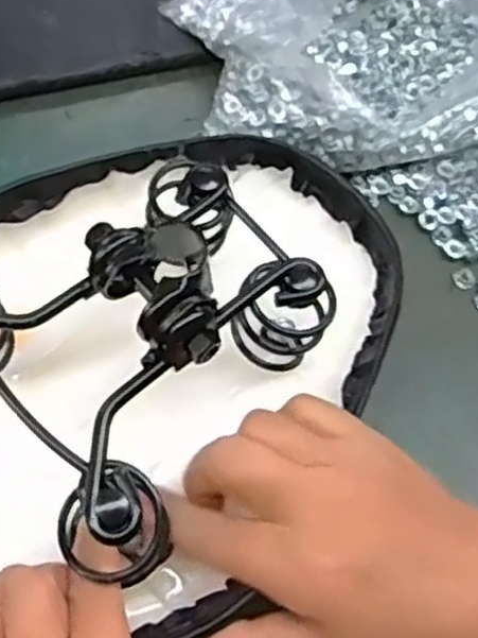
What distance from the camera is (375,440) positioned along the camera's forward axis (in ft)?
1.103

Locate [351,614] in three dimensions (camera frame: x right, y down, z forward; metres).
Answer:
(0.039, 0.107, 0.304)

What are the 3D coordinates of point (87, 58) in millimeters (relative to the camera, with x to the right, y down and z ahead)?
(-104, -179, 513)

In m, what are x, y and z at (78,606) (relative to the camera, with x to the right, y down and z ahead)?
(-0.062, 0.108, 0.302)

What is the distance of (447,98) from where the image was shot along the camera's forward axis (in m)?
0.518

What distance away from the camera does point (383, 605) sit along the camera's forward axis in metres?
0.304

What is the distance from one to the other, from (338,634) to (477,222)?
0.285 meters

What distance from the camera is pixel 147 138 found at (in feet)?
1.679

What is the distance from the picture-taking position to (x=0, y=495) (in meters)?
0.350

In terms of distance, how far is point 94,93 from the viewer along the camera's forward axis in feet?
1.699

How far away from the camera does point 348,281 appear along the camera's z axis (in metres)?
0.425

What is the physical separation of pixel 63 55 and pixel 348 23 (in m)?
0.203

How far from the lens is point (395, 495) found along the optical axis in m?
0.320

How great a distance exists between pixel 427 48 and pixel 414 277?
0.167 metres

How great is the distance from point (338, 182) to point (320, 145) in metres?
0.058

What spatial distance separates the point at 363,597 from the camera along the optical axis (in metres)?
0.303
